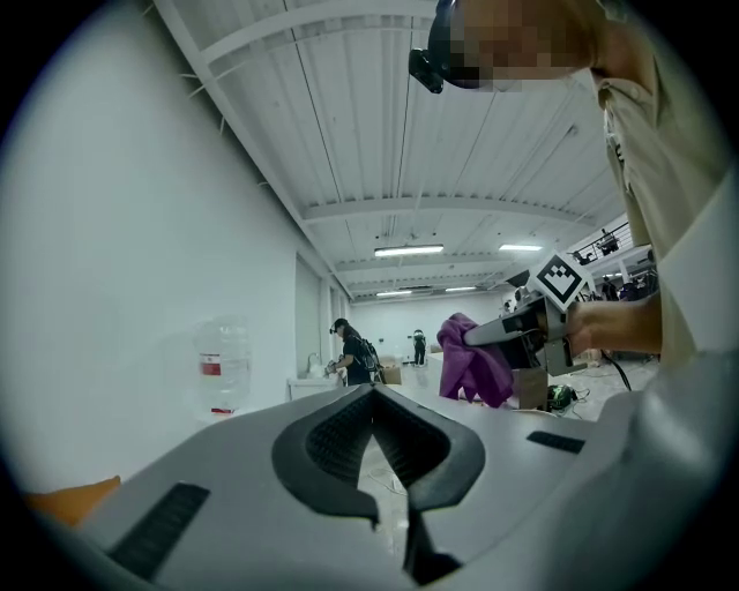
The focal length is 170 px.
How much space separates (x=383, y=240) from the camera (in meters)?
3.24

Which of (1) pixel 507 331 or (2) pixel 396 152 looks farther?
(2) pixel 396 152

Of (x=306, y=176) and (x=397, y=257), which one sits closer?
(x=306, y=176)

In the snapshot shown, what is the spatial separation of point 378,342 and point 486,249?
372.2 cm

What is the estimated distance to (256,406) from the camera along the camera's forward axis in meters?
1.13

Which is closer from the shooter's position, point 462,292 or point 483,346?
point 483,346

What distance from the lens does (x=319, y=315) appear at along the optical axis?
3667 millimetres

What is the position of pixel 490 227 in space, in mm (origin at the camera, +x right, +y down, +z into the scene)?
(2348, -1310, 2848)

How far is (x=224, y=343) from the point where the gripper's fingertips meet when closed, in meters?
0.97

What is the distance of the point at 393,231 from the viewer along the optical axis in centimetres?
295.8

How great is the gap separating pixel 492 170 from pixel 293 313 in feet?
10.35

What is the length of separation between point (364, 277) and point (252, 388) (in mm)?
3724

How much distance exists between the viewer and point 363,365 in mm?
2022

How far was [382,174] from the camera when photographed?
1.81m

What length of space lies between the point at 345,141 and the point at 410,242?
2.33m

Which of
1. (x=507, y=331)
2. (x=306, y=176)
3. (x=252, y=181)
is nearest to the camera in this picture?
(x=507, y=331)

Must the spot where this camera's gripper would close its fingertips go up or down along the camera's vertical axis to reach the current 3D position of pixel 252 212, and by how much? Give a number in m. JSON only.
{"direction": "up", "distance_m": 0.852}

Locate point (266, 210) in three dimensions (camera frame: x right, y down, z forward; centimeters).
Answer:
(-113.2, -93.9, 165.0)

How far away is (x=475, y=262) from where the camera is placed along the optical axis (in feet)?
12.89

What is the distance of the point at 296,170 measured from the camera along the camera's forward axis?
160.6cm

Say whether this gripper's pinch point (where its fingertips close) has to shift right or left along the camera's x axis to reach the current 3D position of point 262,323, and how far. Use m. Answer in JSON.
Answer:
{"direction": "left", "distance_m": 0.992}

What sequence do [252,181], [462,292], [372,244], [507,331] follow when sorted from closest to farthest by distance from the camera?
1. [507,331]
2. [252,181]
3. [372,244]
4. [462,292]

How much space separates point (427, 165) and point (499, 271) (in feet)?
14.99

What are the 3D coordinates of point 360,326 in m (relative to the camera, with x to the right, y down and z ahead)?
(-0.220, 0.855, 4.787)

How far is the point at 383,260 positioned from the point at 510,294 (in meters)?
4.40

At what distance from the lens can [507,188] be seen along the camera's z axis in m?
1.90

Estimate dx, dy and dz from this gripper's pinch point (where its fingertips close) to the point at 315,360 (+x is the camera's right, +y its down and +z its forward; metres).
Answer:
(-0.743, 0.856, 2.170)
